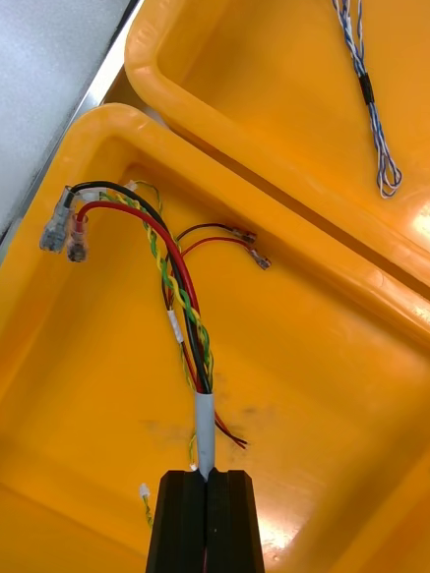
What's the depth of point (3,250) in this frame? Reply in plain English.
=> Measured from the camera, point (3,250) is 24.5 cm away.
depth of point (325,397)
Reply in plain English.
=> By my estimate, point (325,397) is 28.6 cm from the camera.
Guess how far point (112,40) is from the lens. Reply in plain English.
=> By my estimate, point (112,40) is 23.4 cm from the camera.
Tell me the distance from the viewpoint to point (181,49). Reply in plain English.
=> The image puts point (181,49) at a depth of 21.0 cm.
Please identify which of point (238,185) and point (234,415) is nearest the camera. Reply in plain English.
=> Looking at point (238,185) and point (234,415), what sits nearer the lens is point (238,185).
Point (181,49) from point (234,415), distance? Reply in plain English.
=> Point (181,49) and point (234,415) sit about 23.8 cm from each other.
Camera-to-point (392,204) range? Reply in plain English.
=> Looking through the camera, point (392,204) is about 26.2 cm away.
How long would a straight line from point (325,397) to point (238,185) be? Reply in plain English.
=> A straight line from point (325,397) to point (238,185) would be 17.6 cm long.
